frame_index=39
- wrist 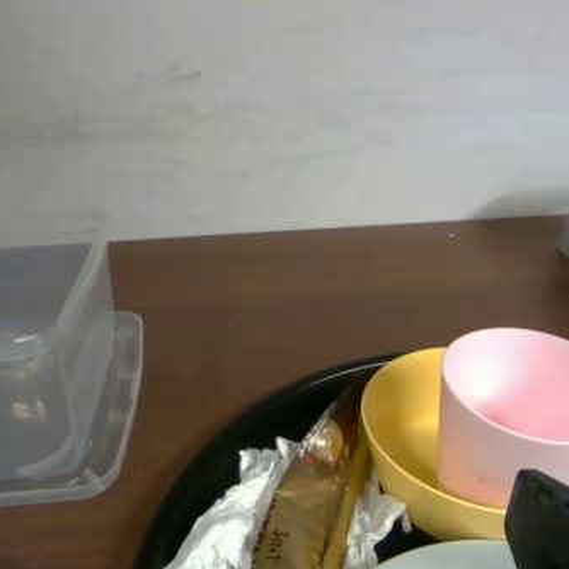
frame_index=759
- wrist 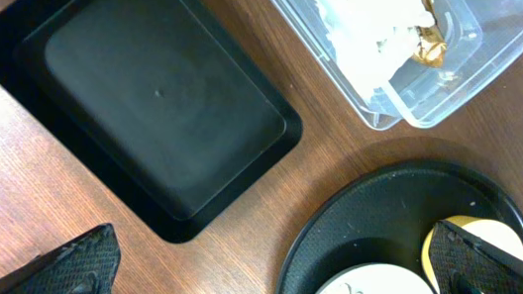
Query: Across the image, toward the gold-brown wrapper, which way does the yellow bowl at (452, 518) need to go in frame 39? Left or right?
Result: left
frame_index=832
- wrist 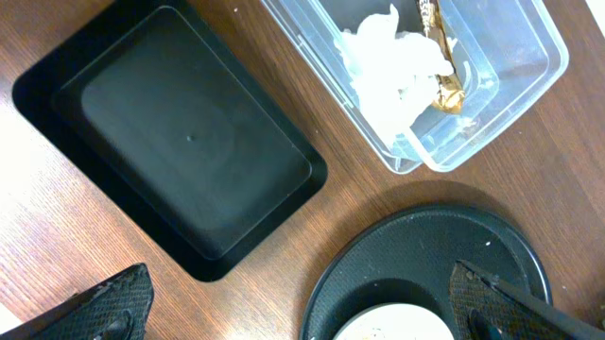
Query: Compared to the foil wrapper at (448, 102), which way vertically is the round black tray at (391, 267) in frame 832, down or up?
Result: down
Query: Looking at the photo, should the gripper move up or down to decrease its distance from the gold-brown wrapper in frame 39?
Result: down
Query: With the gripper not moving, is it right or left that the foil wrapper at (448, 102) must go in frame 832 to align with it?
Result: left
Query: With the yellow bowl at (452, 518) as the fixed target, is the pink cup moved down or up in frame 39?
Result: down
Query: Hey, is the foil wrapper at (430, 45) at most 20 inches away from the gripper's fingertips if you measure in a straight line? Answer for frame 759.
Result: yes
